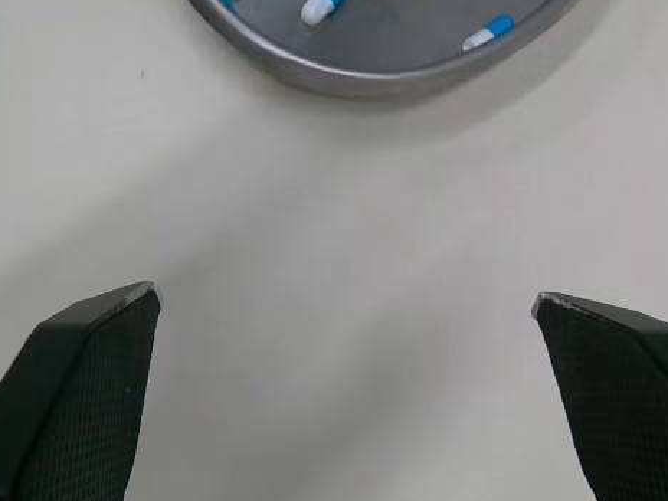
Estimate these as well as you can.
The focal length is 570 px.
The point at (202, 153) sits 16.5 cm from the camera.
The point at (411, 487) sits 15.3 cm from the camera.
The point at (454, 208) sits 17.3 cm from the camera.
The point at (337, 244) sits 16.6 cm from the camera.
The point at (399, 375) sits 15.9 cm from the camera.
